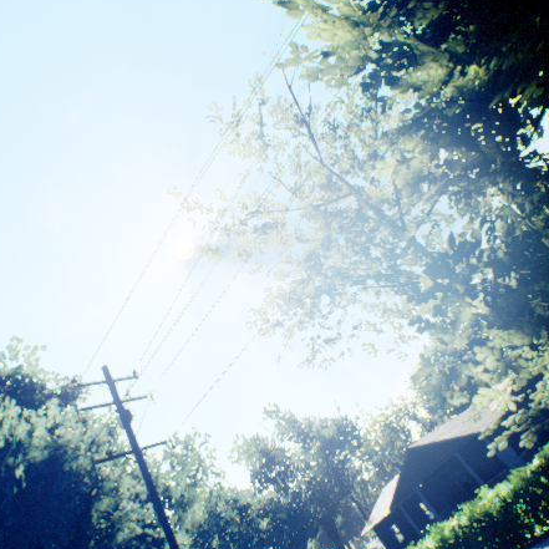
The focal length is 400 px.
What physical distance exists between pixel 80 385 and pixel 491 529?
62.5ft

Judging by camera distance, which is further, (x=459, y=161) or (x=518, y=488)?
(x=518, y=488)

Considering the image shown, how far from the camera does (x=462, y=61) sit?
2.50 meters

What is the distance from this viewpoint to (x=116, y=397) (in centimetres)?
1227

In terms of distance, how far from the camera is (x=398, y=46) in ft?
9.79

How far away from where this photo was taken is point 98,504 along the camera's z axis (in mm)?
20059

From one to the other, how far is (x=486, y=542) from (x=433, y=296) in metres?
20.5

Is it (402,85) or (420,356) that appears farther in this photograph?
(402,85)

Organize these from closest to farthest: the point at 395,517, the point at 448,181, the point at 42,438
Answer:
the point at 448,181
the point at 42,438
the point at 395,517

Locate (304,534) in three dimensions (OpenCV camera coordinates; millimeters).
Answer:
(6077, 52298, 78729)

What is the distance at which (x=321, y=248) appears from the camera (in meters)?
23.2

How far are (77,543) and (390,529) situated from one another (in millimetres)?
30174

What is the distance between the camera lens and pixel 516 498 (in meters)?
16.3

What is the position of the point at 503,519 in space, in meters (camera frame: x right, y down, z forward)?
(9.83, 10.52, 16.66)

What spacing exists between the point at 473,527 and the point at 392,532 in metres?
23.9

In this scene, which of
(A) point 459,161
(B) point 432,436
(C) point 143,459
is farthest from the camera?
(B) point 432,436

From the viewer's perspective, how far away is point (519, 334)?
241 cm

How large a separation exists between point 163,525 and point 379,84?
11029 mm

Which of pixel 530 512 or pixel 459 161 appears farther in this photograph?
pixel 530 512

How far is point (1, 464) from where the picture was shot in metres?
16.8

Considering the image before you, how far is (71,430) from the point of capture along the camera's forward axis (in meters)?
22.6

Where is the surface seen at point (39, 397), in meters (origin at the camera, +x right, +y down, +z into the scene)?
(-16.84, 8.88, 28.71)

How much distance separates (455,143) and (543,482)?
18249 mm
